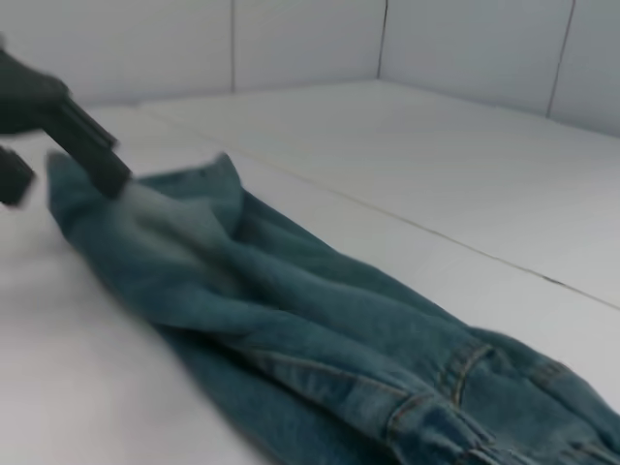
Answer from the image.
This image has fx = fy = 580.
Out of the surface at (x=450, y=85) and the surface at (x=207, y=41), the one further from the camera is the surface at (x=450, y=85).
The surface at (x=202, y=80) is at a depth of 1004 millimetres.
The distance of the surface at (x=450, y=85) from the surface at (x=250, y=286) is about 908 millimetres.
Of the surface at (x=444, y=18) and the surface at (x=53, y=374), the one sitting further away is the surface at (x=444, y=18).
In the depth comparison of the surface at (x=250, y=286) and the surface at (x=376, y=69), the closer one is the surface at (x=250, y=286).
